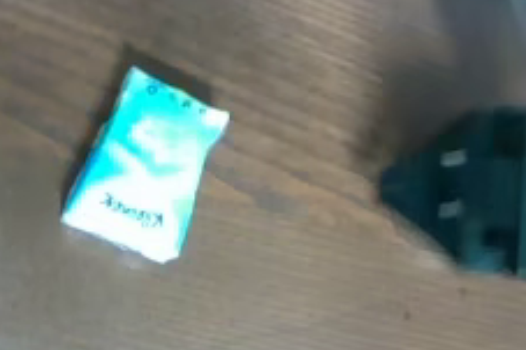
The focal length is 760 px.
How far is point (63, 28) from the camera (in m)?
0.366
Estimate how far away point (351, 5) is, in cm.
42.7
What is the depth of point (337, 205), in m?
0.396
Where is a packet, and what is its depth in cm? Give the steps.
Pixel: (133, 193)
Endpoints: (117, 243), (179, 90)
Size in the image = sqrt((179 - 117)**2 + (243 - 90)**2) = 165 px
True size ~ 7.3 cm
Distance = focal length * true size / size in the image = 760 * 7.3 / 165 = 33.6 cm
